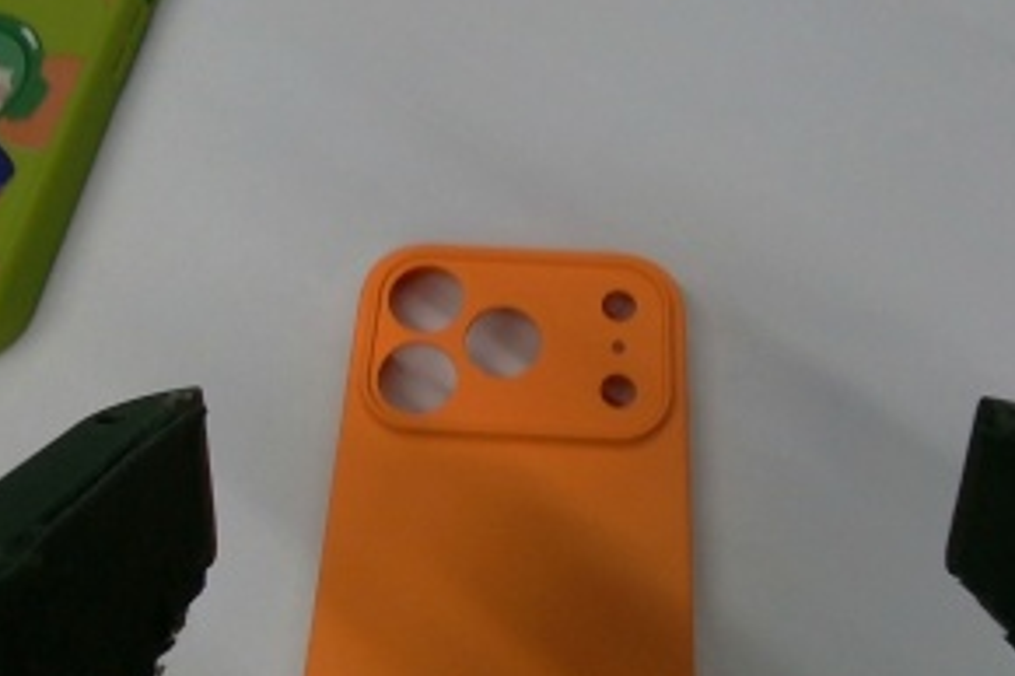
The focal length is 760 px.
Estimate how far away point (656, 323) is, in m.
0.169
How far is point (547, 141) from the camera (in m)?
0.202
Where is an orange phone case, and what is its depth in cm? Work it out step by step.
Position in the image: (502, 642)
Endpoints: (330, 513), (687, 513)
Apparent span = 687 - 330 = 357 px
Physical span ≈ 7.3 cm
Distance from the camera = focal length * physical span / apparent span = 760 * 7.3 / 357 = 15.5 cm
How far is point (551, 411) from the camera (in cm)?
16.2
